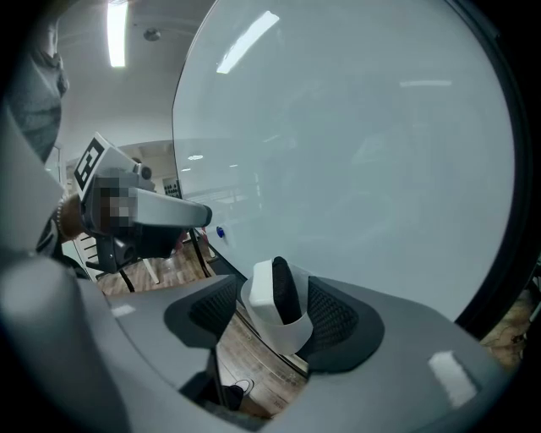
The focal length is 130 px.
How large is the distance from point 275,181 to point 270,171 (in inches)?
0.53

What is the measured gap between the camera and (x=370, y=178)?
0.236 ft

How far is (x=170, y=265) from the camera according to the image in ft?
5.738

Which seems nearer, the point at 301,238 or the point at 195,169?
the point at 301,238

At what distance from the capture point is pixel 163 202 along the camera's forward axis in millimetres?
101

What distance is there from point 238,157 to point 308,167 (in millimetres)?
118

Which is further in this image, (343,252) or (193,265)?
(193,265)

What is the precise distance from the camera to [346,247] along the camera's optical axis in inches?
3.90

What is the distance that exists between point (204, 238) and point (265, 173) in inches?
19.71

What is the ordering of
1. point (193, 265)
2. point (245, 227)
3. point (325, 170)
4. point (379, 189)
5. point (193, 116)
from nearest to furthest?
point (379, 189)
point (325, 170)
point (245, 227)
point (193, 116)
point (193, 265)

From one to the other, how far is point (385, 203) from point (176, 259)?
8.787ft

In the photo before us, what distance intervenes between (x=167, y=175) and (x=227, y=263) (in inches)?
191.15

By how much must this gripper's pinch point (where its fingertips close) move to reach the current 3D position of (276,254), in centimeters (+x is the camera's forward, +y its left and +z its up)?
(6.7, -1.5, -0.2)

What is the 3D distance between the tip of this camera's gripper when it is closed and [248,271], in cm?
17.8

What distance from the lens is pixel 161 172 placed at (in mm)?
3369

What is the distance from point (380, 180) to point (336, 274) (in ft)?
0.306

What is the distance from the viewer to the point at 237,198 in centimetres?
21.0

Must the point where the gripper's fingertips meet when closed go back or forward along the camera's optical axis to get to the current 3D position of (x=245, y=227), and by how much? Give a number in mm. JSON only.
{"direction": "forward", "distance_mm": 112}

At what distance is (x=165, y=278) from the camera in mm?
1467

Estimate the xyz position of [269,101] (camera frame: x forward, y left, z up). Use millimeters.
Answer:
(110, 2, 123)

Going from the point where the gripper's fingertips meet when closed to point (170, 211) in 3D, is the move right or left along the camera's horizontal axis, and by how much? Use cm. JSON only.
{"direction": "left", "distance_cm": 9.2}

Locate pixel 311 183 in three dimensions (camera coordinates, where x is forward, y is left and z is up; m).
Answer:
(0.108, -0.036, 0.029)

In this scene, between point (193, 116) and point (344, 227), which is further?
point (193, 116)

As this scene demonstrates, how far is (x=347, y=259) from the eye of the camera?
0.101 m

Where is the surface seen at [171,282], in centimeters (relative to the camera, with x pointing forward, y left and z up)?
(139.3, 138.7, -93.5)

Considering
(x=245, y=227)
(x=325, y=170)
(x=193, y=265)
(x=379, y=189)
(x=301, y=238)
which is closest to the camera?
(x=379, y=189)

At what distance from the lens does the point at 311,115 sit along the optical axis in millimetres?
87
